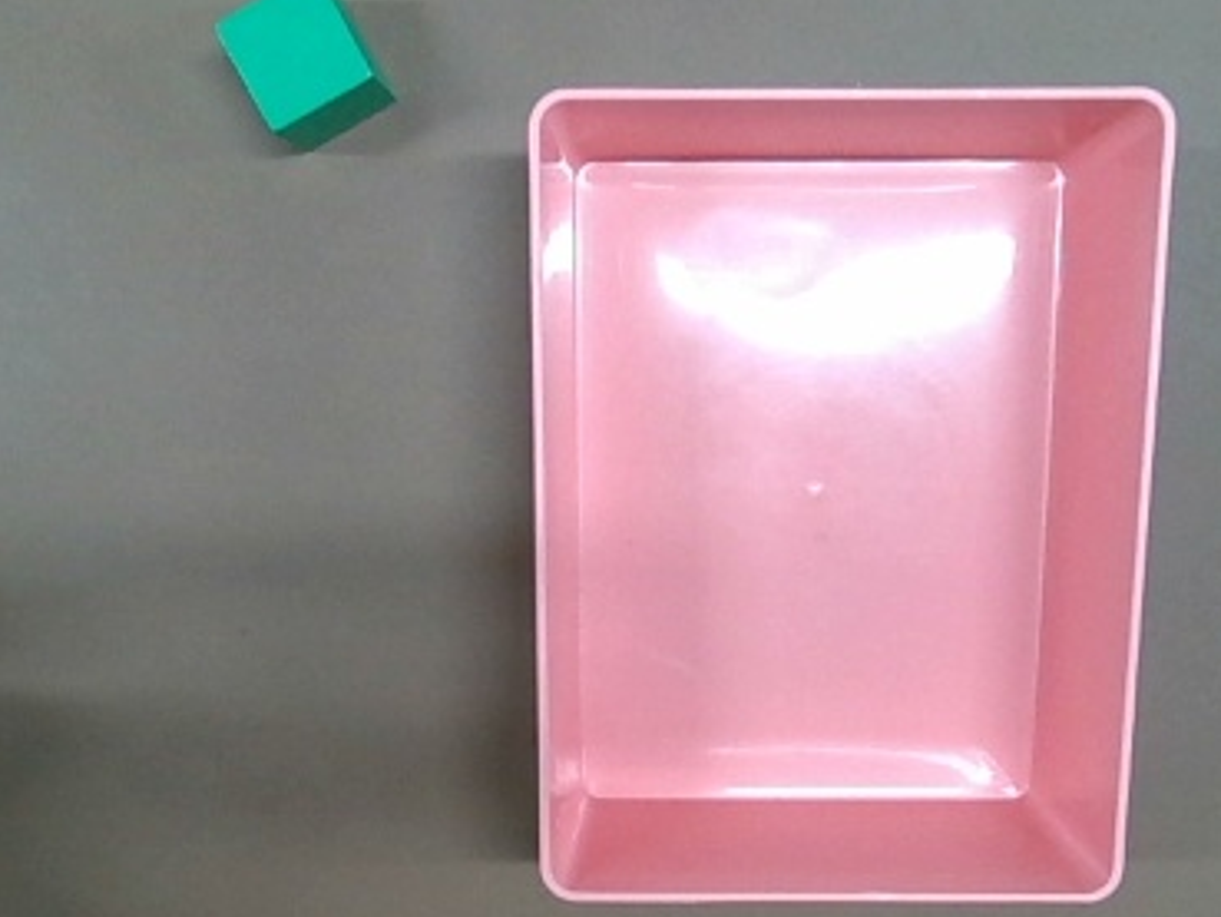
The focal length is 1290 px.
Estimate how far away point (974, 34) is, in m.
0.556
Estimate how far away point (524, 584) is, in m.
0.611
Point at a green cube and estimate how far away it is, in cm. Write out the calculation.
Location: (296, 51)
Opposite edges: (249, 94), (355, 33)
Size in the image = √((355 - 249)² + (94 - 33)²) = 122 px
Actual size ≈ 5.1 cm
Distance = focal length · actual size / size in the image = 1290 · 5.1 / 122 = 53.9 cm
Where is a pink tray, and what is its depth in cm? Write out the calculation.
Location: (848, 326)
Opposite edges: (852, 94), (852, 895)
Size in the image = 895 - 94 = 801 px
Actual size ≈ 32.6 cm
Distance = focal length · actual size / size in the image = 1290 · 32.6 / 801 = 52.5 cm
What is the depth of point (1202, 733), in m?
0.616
